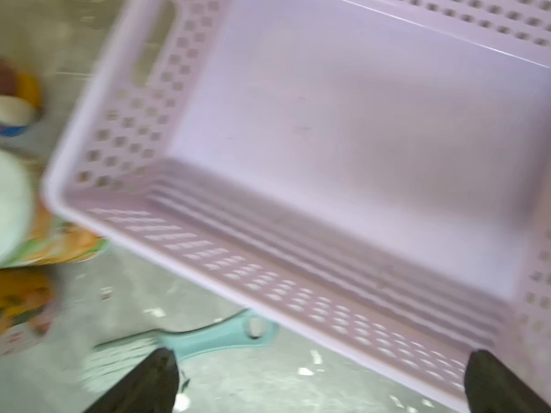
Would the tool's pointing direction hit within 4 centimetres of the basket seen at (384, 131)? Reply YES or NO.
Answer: NO.
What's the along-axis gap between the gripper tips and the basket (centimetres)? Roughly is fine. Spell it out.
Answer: Nineteen centimetres.
